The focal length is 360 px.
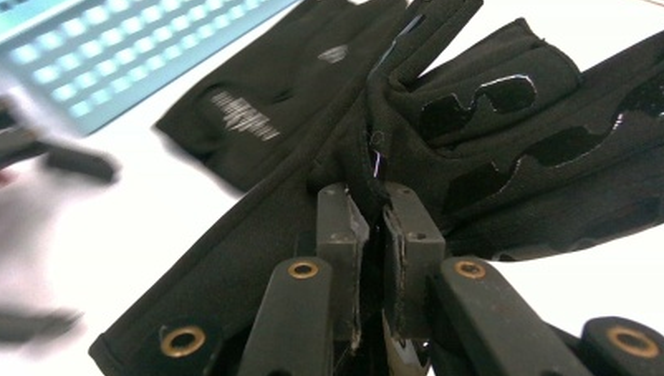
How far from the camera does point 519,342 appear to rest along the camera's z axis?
0.171 ft

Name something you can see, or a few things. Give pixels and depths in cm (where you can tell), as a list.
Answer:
- light blue basket [106,50]: 23.5 cm
- black glove [494,134]

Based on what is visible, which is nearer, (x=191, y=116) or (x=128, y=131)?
(x=191, y=116)

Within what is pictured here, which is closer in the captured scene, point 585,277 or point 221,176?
point 585,277

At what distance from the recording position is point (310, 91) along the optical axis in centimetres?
24.1

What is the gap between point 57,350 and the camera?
18.7cm

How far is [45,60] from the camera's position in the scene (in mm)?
215

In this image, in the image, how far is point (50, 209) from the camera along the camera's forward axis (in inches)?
9.17

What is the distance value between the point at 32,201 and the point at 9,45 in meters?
0.098

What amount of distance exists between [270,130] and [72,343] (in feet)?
0.525

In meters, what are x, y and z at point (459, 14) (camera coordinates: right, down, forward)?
(0.043, -0.058, 0.120)

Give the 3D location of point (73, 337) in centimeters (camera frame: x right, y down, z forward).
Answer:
(-13.8, 8.0, 19.0)

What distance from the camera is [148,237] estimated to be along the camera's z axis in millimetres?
216

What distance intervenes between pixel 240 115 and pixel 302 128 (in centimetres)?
4.1

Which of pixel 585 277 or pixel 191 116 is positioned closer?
pixel 585 277

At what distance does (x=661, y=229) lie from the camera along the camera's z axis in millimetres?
184

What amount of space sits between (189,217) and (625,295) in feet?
0.773

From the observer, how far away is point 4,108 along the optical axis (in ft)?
0.694
